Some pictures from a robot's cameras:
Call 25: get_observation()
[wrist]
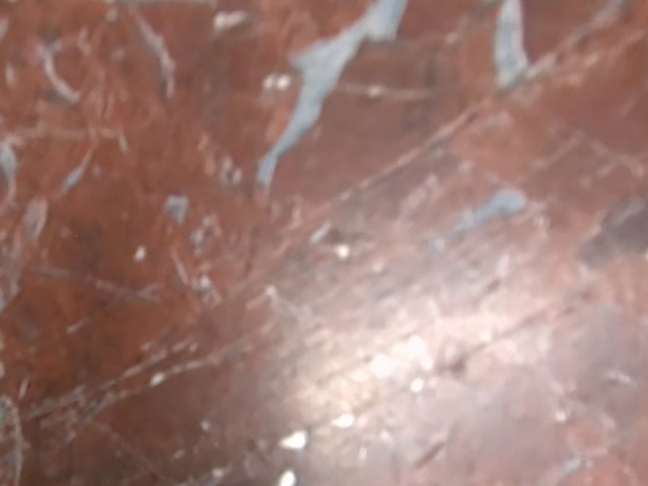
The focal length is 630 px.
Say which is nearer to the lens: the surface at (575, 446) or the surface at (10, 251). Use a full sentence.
From the camera's viewpoint, the closer of the surface at (575, 446) and the surface at (10, 251) is the surface at (10, 251).
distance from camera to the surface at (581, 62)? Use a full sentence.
The camera sees the surface at (581, 62) at a depth of 8.3 centimeters.
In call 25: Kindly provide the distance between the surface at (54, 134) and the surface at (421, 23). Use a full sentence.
The direct distance between the surface at (54, 134) and the surface at (421, 23) works out to 4.0 centimeters.
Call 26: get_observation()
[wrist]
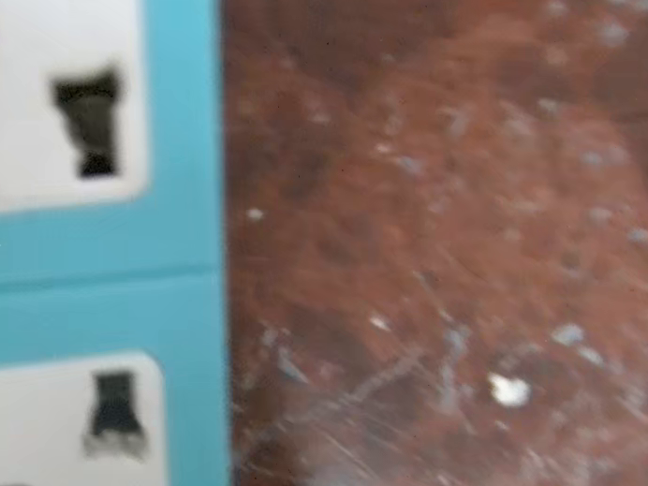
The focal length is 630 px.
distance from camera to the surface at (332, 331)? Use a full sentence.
The surface at (332, 331) has a depth from the camera of 11.1 centimeters.
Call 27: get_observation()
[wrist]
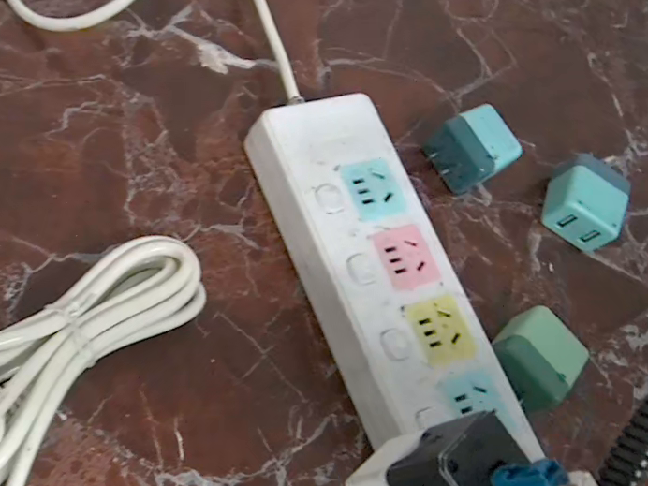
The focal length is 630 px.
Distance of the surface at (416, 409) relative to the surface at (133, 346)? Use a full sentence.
The distance separating the surface at (133, 346) and the surface at (416, 409) is roughly 14.9 centimeters.
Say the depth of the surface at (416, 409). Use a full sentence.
From the look of it, the surface at (416, 409) is 35.5 centimeters from the camera.
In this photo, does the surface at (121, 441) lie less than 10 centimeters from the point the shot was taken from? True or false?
false
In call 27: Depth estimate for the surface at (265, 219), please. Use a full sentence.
The camera's distance to the surface at (265, 219) comes out to 39.9 centimeters.
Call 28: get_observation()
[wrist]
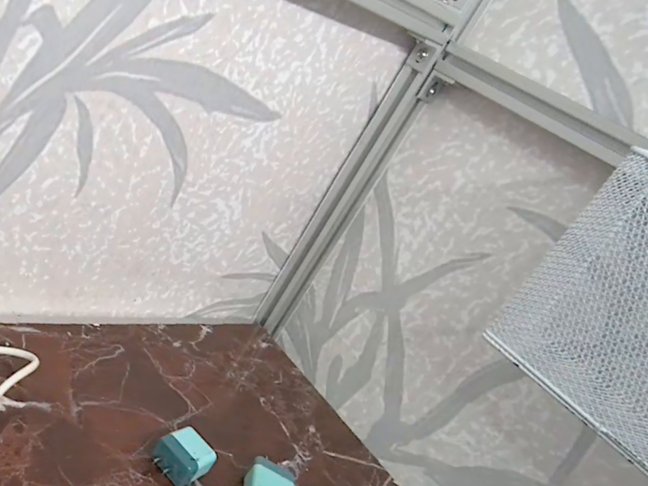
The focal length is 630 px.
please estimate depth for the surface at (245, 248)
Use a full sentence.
Seen from the camera, the surface at (245, 248) lies at a depth of 84.3 centimeters.
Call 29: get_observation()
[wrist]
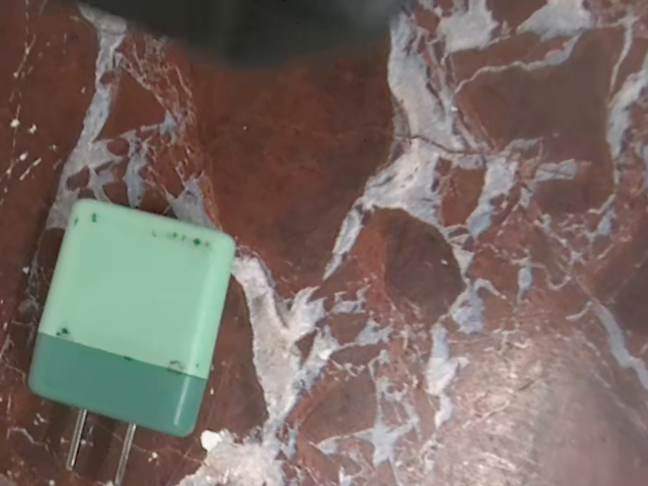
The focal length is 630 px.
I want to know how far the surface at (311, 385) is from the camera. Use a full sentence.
The surface at (311, 385) lies at roughly 17.2 centimeters from the camera.
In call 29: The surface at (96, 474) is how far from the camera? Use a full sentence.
From the look of it, the surface at (96, 474) is 15.7 centimeters from the camera.
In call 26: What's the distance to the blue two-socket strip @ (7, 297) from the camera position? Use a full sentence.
The blue two-socket strip @ (7, 297) has a depth from the camera of 6.1 centimeters.
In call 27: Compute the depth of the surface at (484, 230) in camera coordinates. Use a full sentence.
The z-distance from the camera to the surface at (484, 230) is 48.5 centimeters.
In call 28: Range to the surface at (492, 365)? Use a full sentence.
From where the picture was taken, the surface at (492, 365) is about 78.3 centimeters away.
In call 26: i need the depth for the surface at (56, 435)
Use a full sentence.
The depth of the surface at (56, 435) is 6.5 centimeters.
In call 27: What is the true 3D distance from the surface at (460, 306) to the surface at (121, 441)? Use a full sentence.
The distance of the surface at (460, 306) from the surface at (121, 441) is about 20.5 centimeters.
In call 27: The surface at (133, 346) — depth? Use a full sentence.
The depth of the surface at (133, 346) is 31.8 centimeters.
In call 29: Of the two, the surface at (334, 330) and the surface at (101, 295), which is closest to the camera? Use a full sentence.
Of the two, the surface at (334, 330) and the surface at (101, 295), the one nearest the camera is the surface at (101, 295).
